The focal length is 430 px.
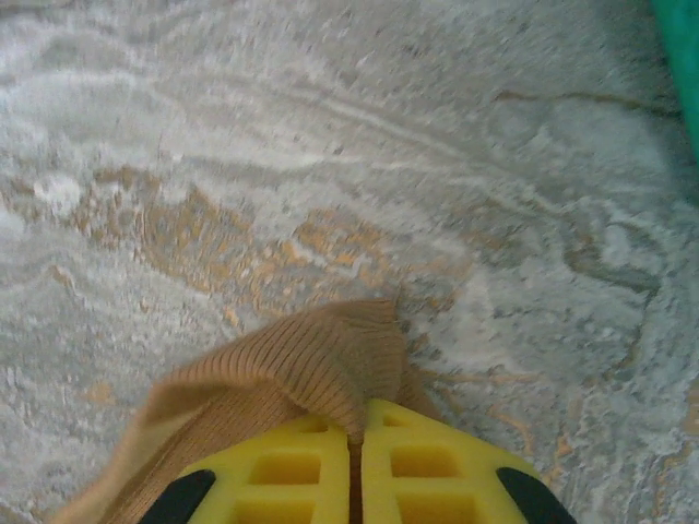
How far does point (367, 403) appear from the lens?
89mm

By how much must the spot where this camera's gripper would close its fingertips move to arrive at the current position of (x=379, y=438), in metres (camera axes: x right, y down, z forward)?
(0.004, -0.005, -0.020)

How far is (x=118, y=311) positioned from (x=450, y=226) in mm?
101

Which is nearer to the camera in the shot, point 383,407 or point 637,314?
point 383,407

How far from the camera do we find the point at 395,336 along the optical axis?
11.3 cm

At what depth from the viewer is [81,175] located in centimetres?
13.5

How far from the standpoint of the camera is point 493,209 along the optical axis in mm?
119

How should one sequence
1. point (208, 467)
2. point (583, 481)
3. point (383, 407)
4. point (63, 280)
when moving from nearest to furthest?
point (208, 467) → point (383, 407) → point (583, 481) → point (63, 280)

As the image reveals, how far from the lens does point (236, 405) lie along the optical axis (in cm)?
10.9

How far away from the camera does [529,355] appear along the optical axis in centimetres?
11.3

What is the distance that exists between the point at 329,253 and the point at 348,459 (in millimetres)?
65

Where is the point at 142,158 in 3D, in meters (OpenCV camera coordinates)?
(-0.066, -0.033, 0.133)

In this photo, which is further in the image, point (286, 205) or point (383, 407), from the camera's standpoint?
point (286, 205)

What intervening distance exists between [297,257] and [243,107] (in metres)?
0.051

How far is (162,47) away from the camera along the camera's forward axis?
0.138 meters

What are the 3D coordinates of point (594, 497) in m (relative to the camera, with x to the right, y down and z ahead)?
(0.061, 0.059, 0.106)

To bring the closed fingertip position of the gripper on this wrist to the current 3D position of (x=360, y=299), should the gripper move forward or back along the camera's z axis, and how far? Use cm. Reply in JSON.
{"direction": "forward", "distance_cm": 2.6}

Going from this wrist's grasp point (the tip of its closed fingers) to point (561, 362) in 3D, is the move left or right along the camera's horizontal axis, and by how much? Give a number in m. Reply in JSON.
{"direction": "right", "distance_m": 0.055}

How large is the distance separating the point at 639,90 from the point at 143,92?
5.88 inches

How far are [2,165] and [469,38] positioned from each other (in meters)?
0.154

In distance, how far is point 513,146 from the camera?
0.121 meters

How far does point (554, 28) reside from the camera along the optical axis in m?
0.124

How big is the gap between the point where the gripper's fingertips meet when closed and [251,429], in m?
0.030

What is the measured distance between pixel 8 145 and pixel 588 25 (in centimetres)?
18.6

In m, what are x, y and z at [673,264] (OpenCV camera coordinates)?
(0.085, 0.001, 0.112)

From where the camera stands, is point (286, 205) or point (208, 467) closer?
point (208, 467)

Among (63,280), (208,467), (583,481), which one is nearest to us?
(208,467)
